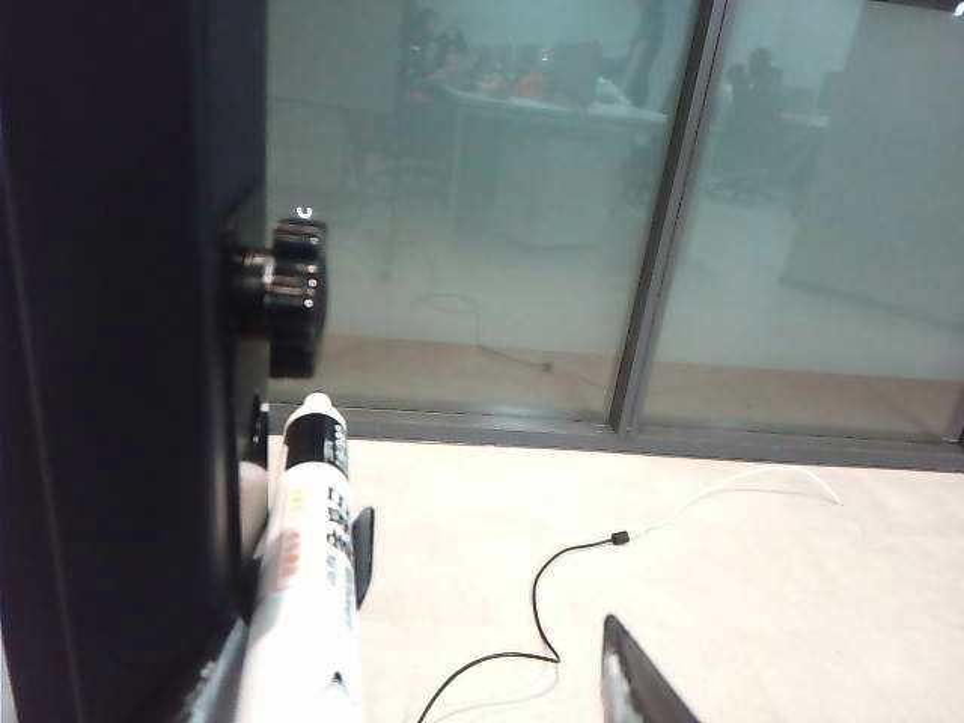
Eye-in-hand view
I want to know how far the marker pen at pixel (311, 618) is from the camera.
(A) 18.3 cm
(B) 10.0 cm
(C) 5.4 cm
(D) 33.6 cm
=> B
Left or right: which way must the jaws travel to line up with the marker pen at pixel (311, 618)?
(A) left
(B) right
=> A
distance left right from fingers to the dark post at pixel (104, 378)?
(A) 3.7 cm right
(B) 3.7 cm left
=> B
By how much should the gripper move forward to bring its tips level with the dark post at pixel (104, 378) in cm?
=> 0.5 cm
